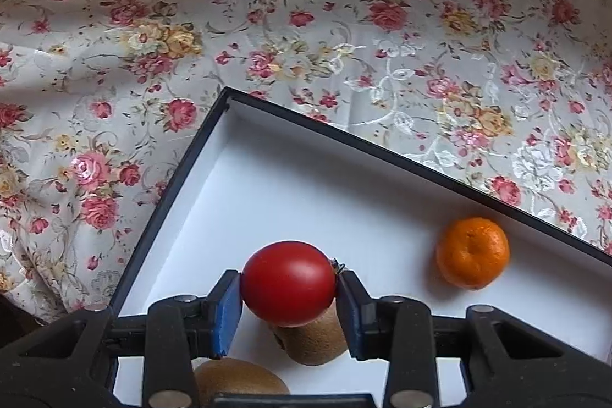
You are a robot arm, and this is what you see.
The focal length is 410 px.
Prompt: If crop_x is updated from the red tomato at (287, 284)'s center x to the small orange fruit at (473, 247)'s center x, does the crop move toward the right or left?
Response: Right.

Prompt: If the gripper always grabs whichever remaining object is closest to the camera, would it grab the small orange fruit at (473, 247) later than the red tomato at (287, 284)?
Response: Yes.

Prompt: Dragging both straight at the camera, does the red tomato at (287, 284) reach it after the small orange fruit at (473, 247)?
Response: No.

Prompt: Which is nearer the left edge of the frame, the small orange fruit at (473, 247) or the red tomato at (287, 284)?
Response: The red tomato.

